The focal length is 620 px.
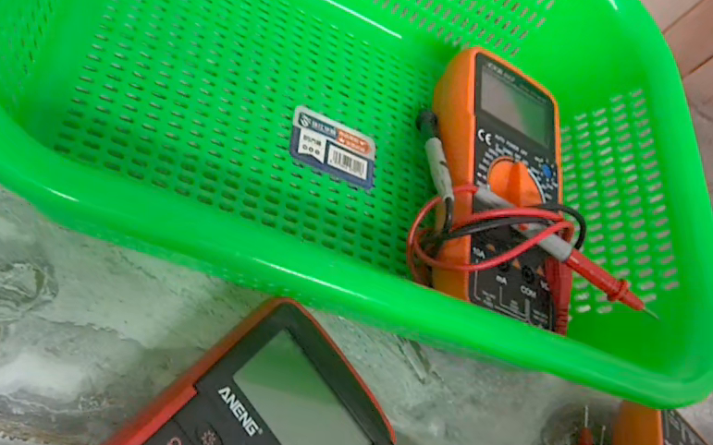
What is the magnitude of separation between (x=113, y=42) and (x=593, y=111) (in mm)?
299

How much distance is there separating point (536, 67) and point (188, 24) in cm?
23.8

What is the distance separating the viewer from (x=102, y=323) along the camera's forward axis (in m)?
0.26

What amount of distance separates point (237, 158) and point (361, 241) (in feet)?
0.26

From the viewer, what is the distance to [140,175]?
0.948 ft

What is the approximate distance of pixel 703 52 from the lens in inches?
23.45

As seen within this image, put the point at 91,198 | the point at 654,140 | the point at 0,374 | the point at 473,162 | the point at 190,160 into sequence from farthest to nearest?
the point at 654,140 > the point at 473,162 > the point at 190,160 > the point at 0,374 > the point at 91,198

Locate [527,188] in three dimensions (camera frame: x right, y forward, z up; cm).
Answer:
(9.5, 36.3, 1.7)

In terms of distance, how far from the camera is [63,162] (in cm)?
18.0

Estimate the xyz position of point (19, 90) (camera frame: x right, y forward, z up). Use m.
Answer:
(-0.148, 0.261, 0.054)

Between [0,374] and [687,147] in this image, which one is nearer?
[0,374]

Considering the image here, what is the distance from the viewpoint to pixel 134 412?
0.25 metres

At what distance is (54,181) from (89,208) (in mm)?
12

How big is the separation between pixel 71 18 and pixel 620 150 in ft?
1.04

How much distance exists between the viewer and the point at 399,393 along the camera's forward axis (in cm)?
32.4

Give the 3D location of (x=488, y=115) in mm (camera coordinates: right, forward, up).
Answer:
(75, 372, 58)

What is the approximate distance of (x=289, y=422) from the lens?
25.2cm

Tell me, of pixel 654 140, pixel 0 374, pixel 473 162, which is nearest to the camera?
pixel 0 374

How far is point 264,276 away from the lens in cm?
20.7

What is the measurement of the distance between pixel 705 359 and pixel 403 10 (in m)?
0.26

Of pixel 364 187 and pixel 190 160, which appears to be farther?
pixel 364 187

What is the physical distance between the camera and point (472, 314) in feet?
0.79

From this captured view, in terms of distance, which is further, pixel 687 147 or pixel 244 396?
pixel 687 147
